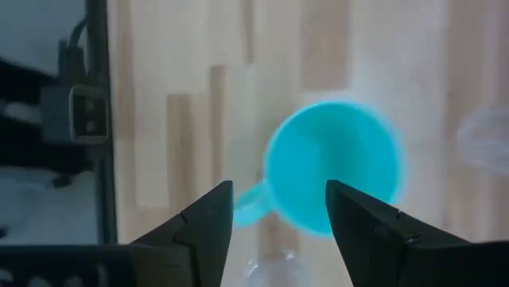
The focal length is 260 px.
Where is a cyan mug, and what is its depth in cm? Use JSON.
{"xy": [332, 167], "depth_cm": 19.3}
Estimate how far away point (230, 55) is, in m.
0.250
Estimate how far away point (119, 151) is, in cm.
25.9
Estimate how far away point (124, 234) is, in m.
0.263
